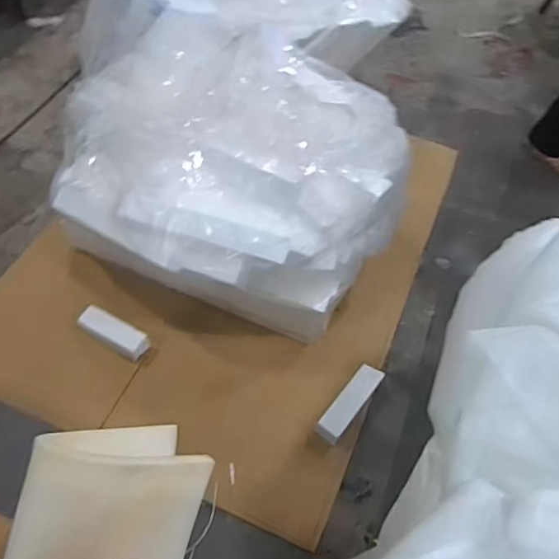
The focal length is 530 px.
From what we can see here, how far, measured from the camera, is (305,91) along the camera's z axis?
149.3 centimetres

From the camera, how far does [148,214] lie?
4.308 ft

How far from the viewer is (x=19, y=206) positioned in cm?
193.1

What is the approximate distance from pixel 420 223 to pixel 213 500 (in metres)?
1.242

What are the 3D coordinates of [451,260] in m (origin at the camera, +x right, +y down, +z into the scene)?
(0.577, -0.062, 1.822)

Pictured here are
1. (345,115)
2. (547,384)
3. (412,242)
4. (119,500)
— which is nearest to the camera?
(119,500)

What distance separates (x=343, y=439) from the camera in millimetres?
1456

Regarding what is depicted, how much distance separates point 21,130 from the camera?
7.134ft

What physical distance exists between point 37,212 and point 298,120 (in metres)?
1.029

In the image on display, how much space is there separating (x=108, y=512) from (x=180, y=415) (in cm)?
120.2

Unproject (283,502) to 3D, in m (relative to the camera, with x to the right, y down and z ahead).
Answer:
(0.008, 0.577, 1.358)

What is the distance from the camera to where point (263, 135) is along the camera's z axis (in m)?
1.361

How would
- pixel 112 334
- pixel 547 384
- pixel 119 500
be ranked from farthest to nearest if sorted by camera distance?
pixel 112 334
pixel 547 384
pixel 119 500

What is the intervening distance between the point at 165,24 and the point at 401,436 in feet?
4.673

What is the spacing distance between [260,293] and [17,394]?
78.2 centimetres

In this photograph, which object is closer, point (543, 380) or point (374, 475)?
point (543, 380)

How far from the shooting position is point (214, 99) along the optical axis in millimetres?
1378

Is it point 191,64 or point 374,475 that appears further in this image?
point 191,64

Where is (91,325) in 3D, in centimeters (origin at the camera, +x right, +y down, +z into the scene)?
(-56.3, 13.9, 158.0)

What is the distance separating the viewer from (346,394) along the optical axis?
148.4cm

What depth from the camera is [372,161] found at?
134.2cm

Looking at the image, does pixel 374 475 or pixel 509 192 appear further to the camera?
pixel 509 192

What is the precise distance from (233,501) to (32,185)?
1.348m
